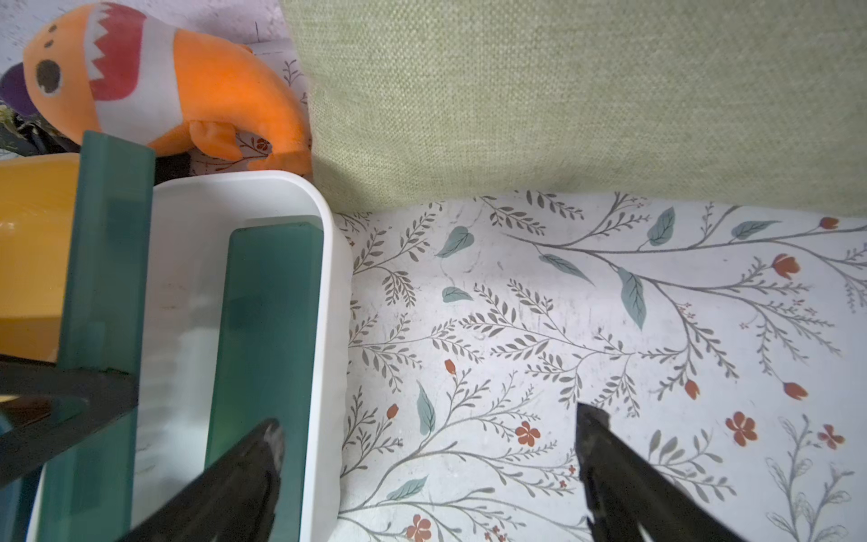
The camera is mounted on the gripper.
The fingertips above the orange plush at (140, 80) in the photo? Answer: No.
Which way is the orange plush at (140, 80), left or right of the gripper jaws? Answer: Should be left.
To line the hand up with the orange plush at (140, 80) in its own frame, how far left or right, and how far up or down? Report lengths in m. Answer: The gripper should go 0.218 meters left and 0.102 meters up.
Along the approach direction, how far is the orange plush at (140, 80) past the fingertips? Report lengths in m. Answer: The orange plush at (140, 80) is 0.194 meters ahead.
